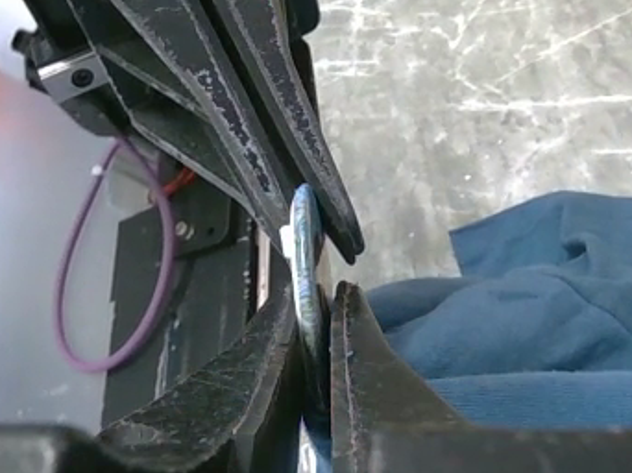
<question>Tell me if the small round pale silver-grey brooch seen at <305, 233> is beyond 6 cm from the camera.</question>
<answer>Yes.</answer>
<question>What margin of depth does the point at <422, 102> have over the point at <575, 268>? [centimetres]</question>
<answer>11.5 cm.</answer>
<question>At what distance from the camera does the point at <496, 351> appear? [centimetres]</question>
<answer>30.6 cm.</answer>
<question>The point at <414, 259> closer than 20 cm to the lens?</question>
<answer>No.</answer>
